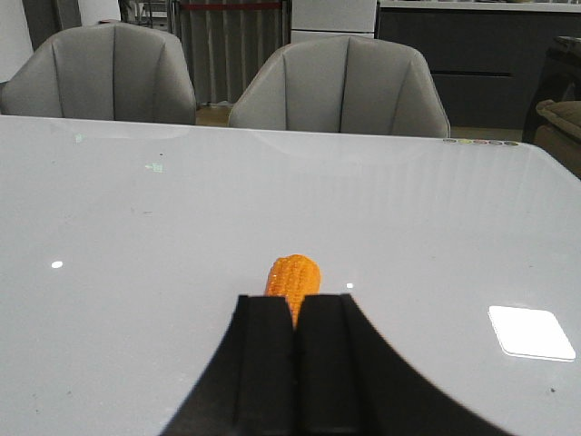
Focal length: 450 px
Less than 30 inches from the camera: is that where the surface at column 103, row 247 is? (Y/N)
Y.

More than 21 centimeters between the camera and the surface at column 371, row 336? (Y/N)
N.

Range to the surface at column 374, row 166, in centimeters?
73.1 centimeters.

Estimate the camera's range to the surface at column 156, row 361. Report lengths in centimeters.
34.2 centimeters.

